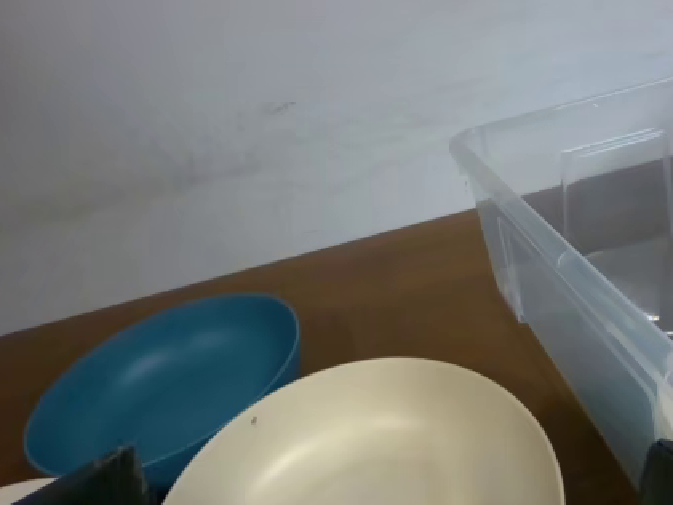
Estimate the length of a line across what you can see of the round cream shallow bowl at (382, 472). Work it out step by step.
True size ≈ 19.5 cm
Edges: (187, 466), (557, 466)
Size in pixels = 557 - 187 = 370 px
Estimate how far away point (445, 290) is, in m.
0.48
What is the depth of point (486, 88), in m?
0.56
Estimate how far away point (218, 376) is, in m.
0.44
